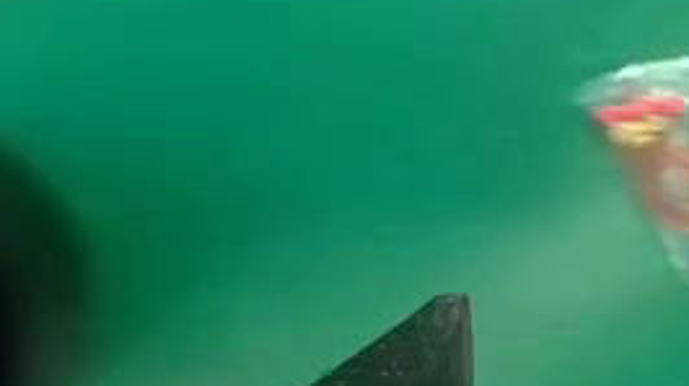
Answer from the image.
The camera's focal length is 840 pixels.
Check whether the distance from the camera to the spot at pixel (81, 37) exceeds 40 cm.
no

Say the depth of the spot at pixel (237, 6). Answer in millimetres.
About 243 mm.

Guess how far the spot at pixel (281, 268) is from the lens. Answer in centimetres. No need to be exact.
Close to 25 cm.

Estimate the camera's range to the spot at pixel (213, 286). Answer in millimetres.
It's roughly 254 mm from the lens.

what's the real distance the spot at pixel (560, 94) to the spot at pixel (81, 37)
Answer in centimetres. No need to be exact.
It comes to 13 cm.

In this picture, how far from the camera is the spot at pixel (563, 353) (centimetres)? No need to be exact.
That's 25 cm.

